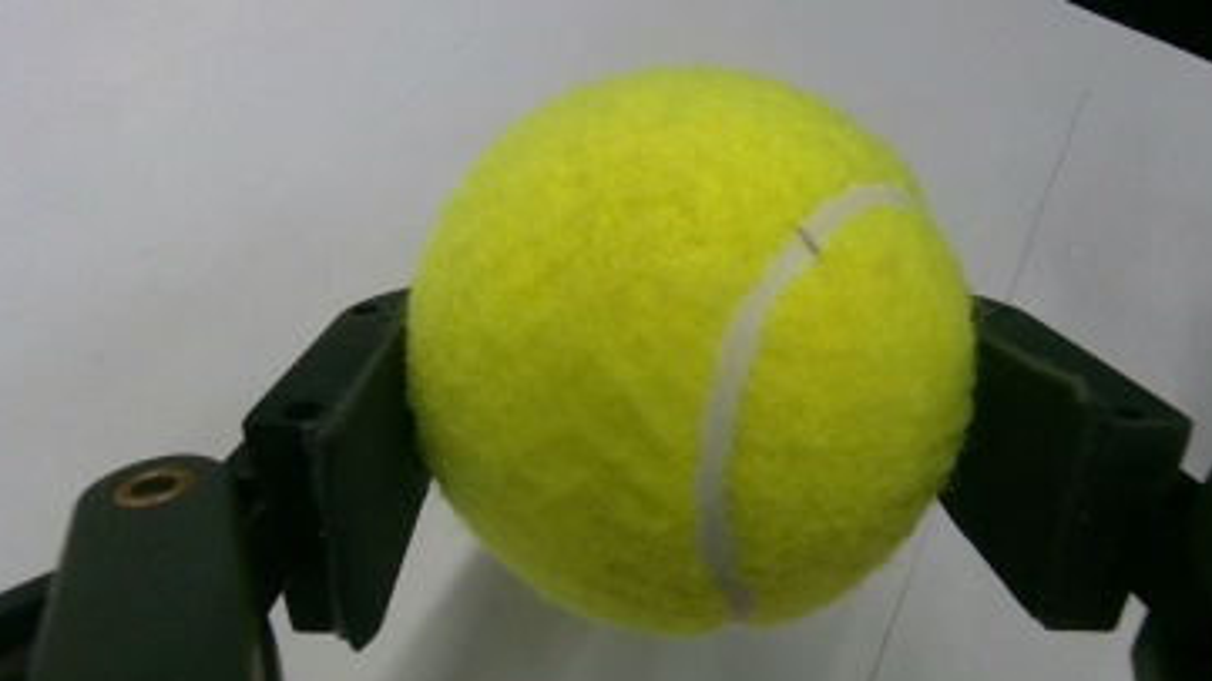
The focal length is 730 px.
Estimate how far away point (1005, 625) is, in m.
0.148
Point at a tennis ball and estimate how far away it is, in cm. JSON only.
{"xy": [689, 347], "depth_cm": 6.9}
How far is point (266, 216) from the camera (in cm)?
17.0
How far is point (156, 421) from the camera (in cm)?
13.9
